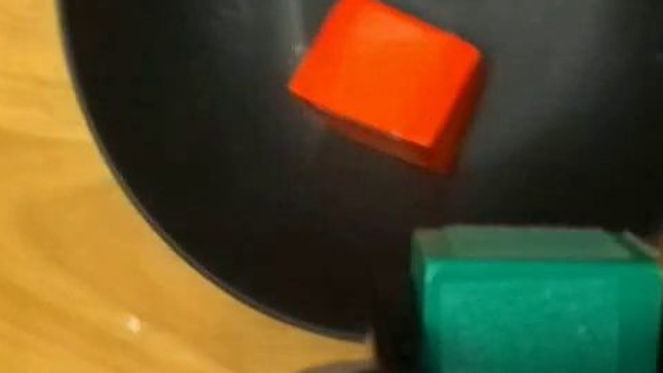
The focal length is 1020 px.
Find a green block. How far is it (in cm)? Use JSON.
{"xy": [539, 298], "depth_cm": 14.3}
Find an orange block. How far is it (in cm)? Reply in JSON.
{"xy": [390, 71], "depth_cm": 26.7}
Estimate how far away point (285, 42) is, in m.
0.31
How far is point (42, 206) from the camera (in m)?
0.36
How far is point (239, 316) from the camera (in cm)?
34.2
